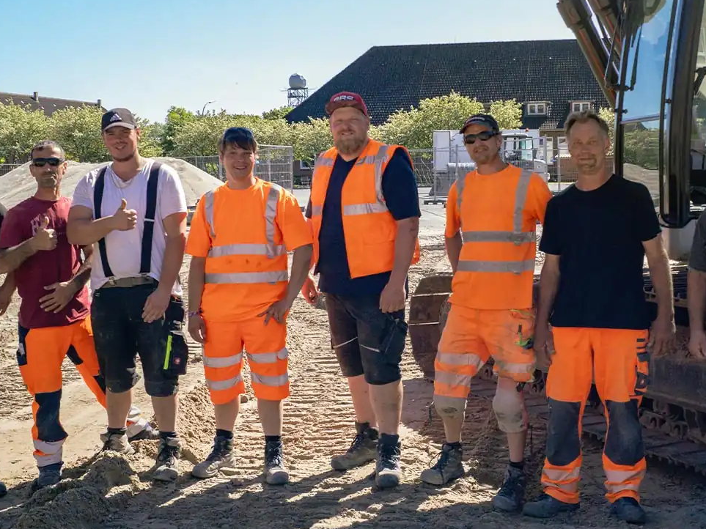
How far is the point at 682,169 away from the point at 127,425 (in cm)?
351

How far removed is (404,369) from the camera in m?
7.84

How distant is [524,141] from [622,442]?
81.0 feet

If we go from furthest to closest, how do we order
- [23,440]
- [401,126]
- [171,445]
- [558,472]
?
[401,126], [23,440], [171,445], [558,472]

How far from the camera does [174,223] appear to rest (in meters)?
5.13

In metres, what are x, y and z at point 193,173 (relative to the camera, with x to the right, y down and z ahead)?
(-3.50, -2.03, 22.79)

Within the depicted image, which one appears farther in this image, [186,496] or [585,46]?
[585,46]

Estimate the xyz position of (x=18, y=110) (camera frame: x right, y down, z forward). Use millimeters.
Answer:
(-15048, -6997, 47384)

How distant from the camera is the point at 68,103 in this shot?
234ft

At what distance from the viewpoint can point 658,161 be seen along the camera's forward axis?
484cm

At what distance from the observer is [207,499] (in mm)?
4933

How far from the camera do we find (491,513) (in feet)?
14.9

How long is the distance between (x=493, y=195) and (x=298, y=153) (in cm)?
3868

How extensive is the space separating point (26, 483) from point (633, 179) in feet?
11.8

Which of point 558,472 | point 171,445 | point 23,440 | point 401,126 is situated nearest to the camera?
point 558,472

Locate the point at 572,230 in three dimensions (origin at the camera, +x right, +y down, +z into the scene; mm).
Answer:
(978, -153, 4401)

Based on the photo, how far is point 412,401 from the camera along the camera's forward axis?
22.5 feet

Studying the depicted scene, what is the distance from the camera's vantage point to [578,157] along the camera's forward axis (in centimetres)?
436

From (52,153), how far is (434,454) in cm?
257

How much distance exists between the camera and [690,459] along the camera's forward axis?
492 cm

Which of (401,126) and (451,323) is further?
(401,126)

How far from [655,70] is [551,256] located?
1.21 m

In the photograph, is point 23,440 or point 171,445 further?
point 23,440
